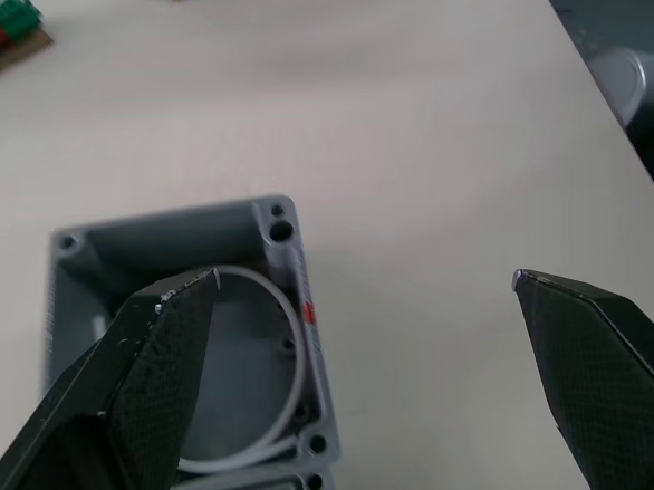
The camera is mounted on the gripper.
| distance between the surface at (150,489) and the surface at (631,149) | 0.24 meters |
| which nearer the surface at (608,322) vs the surface at (631,149) | the surface at (608,322) |
| camera-to-surface at (169,394) distance | 0.07 meters |
